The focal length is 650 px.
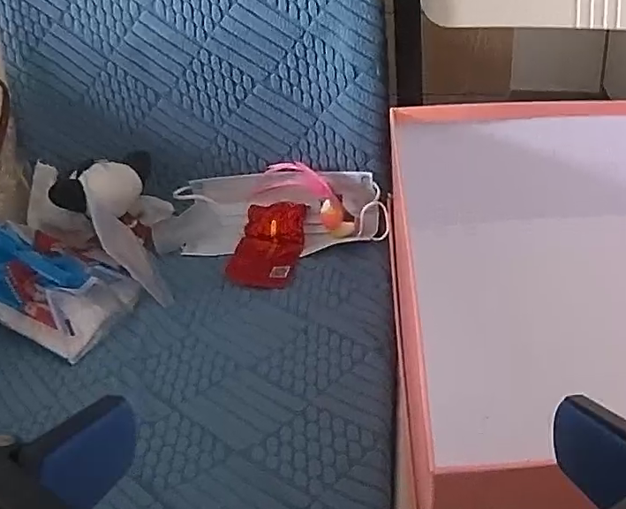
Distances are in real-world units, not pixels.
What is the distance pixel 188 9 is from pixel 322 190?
19.0 cm

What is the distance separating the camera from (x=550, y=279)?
0.50m

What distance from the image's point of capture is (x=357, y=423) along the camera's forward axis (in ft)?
1.30

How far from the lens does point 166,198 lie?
2.010ft

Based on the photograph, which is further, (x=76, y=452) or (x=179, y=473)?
(x=179, y=473)

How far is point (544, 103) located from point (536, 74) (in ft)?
3.24

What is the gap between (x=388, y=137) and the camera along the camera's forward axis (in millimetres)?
540

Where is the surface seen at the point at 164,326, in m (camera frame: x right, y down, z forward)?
(-0.115, 0.056, 0.498)

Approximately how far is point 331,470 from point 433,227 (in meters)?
0.27

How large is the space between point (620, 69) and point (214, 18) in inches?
42.85

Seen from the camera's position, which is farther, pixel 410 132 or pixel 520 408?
pixel 410 132

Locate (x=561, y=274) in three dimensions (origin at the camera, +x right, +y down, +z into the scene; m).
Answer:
(0.202, 0.016, 0.506)

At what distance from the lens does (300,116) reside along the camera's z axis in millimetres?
549

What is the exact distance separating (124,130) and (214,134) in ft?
0.28

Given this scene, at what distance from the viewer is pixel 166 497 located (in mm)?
362

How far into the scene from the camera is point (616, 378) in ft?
1.35

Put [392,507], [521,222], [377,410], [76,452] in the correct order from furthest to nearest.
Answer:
[521,222], [377,410], [392,507], [76,452]

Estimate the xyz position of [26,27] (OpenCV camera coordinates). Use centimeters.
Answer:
(-25.9, -20.1, 52.2)

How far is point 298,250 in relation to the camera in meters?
0.56

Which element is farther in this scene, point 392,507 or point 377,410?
point 377,410

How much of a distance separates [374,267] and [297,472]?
0.690 feet

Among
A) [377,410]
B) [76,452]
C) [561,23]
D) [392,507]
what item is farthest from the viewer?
[561,23]

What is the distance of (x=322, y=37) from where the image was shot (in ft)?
1.65
